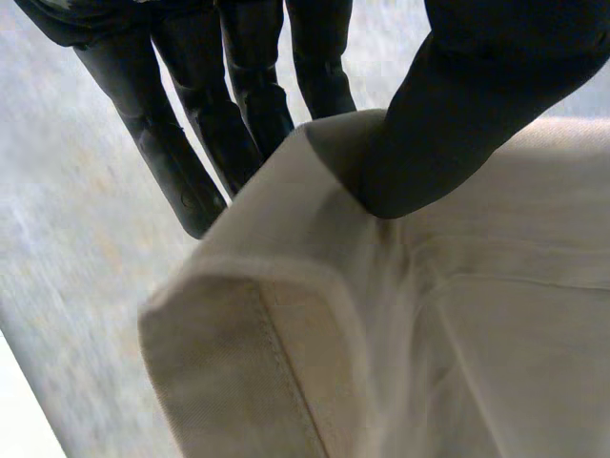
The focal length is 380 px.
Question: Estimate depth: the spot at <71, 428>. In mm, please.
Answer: 679 millimeters or so.

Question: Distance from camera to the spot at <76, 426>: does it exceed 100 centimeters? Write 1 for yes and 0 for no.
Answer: 0

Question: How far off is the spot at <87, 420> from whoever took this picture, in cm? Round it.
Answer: I'd estimate 68 centimeters.

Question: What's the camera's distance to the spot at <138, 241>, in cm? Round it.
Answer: The camera is 73 centimeters from the spot at <138, 241>.

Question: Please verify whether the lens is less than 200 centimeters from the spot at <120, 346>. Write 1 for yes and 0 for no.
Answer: 1

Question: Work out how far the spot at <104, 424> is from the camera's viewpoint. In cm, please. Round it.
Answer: 69 centimeters from the camera.

